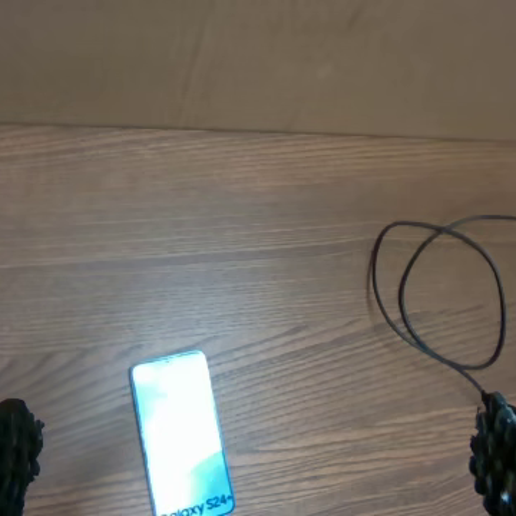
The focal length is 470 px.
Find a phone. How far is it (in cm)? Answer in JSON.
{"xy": [191, 488], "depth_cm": 44.0}
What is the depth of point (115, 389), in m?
0.456
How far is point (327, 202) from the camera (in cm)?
60.4
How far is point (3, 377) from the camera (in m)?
0.430
